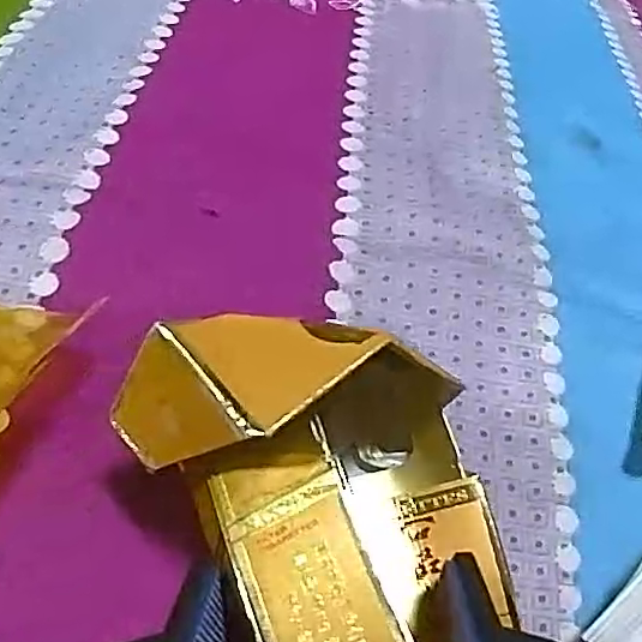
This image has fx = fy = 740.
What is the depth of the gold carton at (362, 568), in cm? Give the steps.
True size ≈ 4.3 cm
Opposite edges: (254, 624), (487, 505)
Apparent size = sqrt((487 - 254)^2 + (624 - 505)^2) = 262 px
Depth = focal length * true size / apparent size = 740 * 4.3 / 262 = 12.1 cm
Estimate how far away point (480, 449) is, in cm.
15.8
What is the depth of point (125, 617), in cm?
12.1
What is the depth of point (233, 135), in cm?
19.3
